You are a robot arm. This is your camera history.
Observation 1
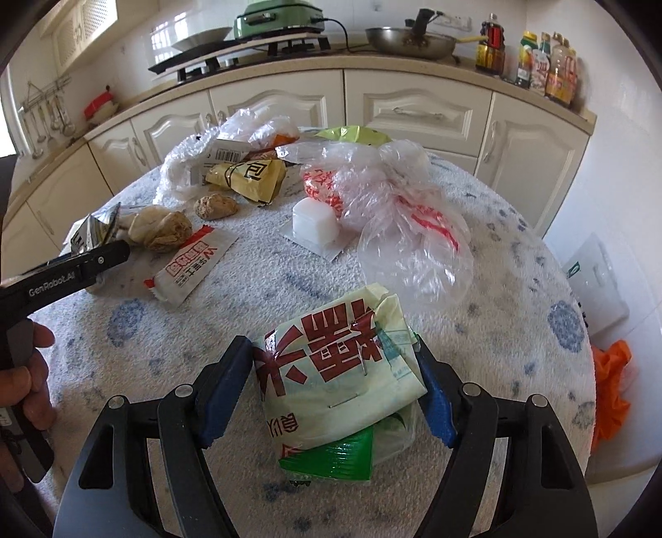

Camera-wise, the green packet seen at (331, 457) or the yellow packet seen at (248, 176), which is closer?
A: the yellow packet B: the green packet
B
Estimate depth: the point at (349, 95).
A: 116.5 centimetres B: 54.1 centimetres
B
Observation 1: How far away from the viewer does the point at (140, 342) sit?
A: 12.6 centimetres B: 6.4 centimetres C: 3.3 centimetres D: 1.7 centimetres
A
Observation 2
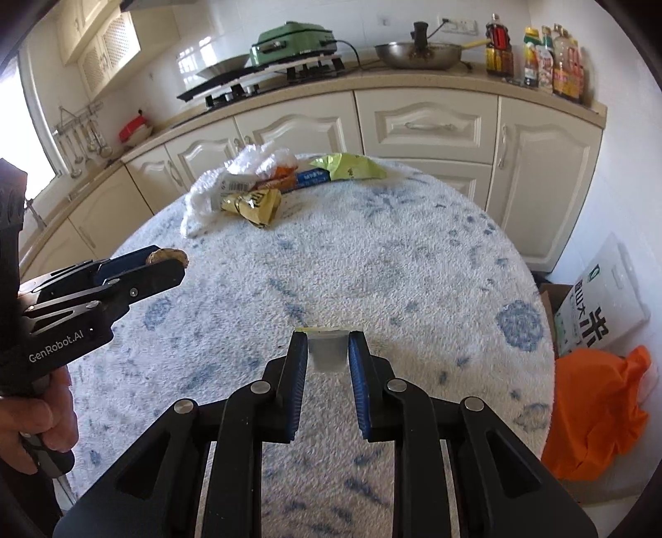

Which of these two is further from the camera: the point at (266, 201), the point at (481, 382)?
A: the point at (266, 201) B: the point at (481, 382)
A
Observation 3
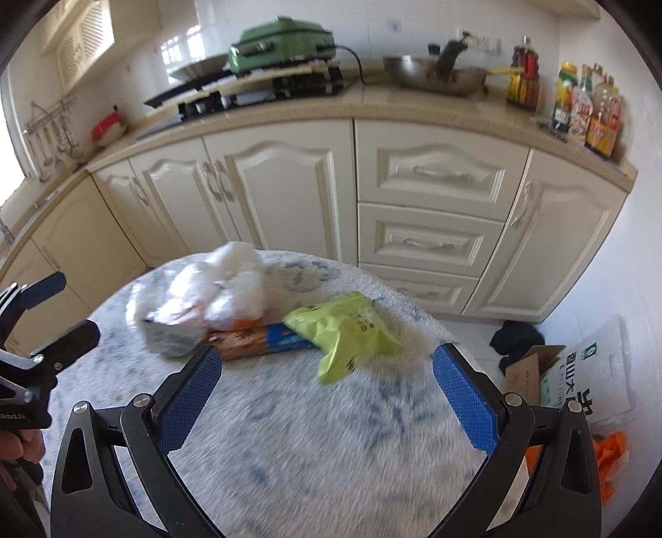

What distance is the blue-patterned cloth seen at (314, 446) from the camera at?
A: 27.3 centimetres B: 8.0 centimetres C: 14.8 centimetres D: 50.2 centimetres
C
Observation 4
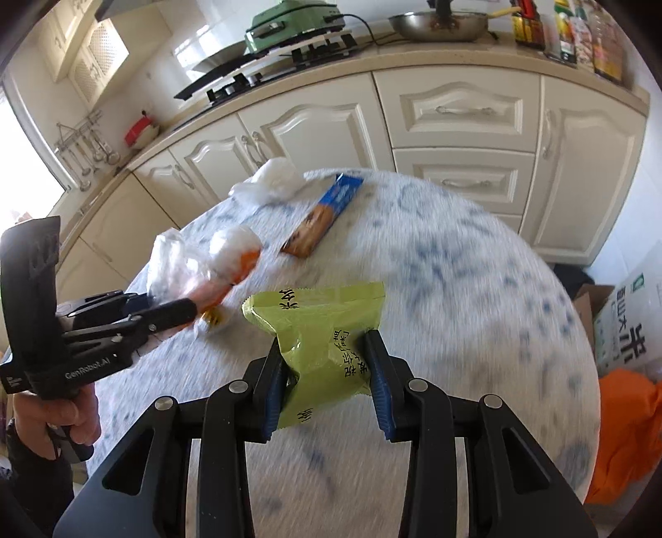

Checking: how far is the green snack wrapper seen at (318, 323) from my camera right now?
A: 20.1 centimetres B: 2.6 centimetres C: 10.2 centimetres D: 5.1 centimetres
C
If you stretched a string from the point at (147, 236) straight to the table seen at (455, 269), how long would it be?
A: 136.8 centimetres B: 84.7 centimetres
A
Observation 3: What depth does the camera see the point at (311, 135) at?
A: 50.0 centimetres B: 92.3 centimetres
A
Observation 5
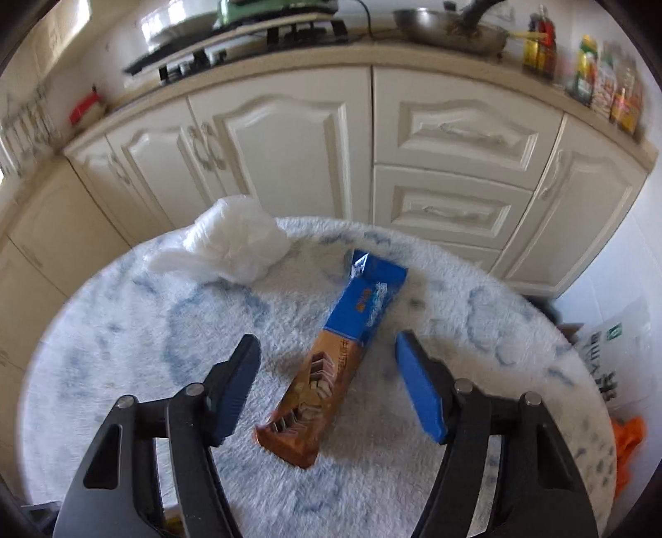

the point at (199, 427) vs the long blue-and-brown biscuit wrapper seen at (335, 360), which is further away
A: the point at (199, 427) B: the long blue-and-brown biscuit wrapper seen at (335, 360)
B
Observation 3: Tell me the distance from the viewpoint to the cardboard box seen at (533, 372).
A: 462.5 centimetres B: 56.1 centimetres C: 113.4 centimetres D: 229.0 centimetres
B
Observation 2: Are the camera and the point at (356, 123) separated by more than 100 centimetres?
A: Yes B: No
B
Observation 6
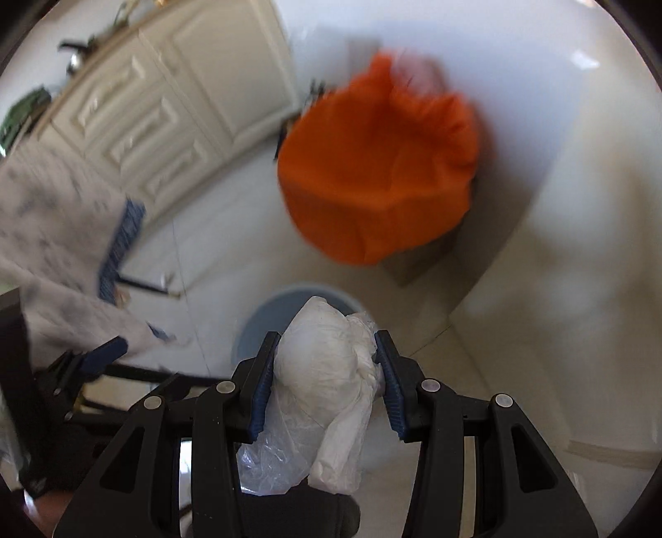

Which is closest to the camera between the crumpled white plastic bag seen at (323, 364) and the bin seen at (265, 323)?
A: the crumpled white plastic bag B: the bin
A
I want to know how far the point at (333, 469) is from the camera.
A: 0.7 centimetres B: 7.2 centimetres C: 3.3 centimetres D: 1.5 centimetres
B
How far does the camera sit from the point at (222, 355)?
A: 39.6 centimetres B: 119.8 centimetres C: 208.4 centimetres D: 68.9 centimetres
D
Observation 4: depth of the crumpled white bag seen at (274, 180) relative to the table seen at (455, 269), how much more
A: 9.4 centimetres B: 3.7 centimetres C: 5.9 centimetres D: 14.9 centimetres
A
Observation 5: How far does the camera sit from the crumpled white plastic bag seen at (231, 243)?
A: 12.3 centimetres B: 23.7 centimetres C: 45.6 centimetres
A
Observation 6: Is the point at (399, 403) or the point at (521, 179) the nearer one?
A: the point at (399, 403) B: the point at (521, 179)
A
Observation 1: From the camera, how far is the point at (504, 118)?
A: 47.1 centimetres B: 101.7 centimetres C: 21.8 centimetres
A
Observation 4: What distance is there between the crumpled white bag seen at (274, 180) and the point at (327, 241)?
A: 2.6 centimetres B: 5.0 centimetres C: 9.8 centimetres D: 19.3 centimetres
C
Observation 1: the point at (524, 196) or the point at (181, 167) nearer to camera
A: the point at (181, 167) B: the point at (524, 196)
A
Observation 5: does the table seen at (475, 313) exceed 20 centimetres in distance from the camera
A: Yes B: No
B
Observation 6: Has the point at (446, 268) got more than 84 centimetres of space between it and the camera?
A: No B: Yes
A
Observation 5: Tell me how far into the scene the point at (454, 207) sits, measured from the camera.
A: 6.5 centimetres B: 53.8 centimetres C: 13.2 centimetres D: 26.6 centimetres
B
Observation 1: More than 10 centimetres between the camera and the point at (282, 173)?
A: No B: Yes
B
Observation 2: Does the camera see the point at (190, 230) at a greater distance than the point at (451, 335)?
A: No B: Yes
B
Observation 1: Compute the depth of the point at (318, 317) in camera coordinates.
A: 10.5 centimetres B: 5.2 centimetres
A
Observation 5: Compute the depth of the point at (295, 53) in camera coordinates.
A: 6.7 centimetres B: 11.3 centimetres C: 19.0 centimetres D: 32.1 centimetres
D
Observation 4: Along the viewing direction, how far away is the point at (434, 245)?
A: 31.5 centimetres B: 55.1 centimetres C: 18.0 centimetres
C
